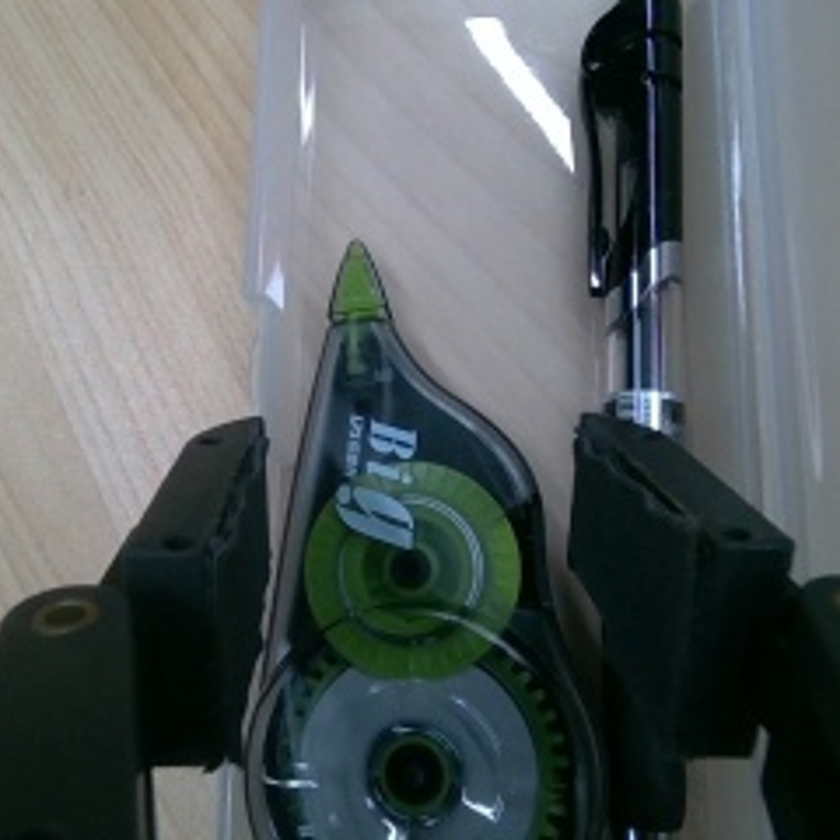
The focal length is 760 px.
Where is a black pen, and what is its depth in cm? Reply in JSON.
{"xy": [631, 50], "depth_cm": 12.5}
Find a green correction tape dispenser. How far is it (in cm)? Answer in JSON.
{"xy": [425, 740], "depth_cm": 8.4}
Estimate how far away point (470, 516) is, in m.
0.09
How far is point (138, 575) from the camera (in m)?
0.07
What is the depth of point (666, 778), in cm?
8.7
